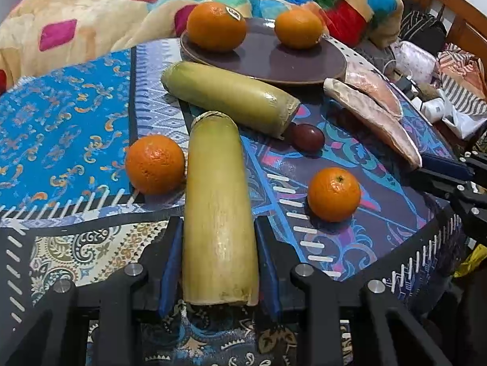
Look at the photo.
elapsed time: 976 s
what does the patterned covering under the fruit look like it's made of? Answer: it looks like it's made of fabric.
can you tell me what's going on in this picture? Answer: a black gripper is closed around a pale yellow-green cut stalk over a colorful patterned cloth, with another stalk, some orange fruits and a dark plate nearby.
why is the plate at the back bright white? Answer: it isn't white, the plate is a dark brownish color.
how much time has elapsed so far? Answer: 976 seconds have elapsed.
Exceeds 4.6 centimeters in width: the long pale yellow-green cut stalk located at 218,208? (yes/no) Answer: no
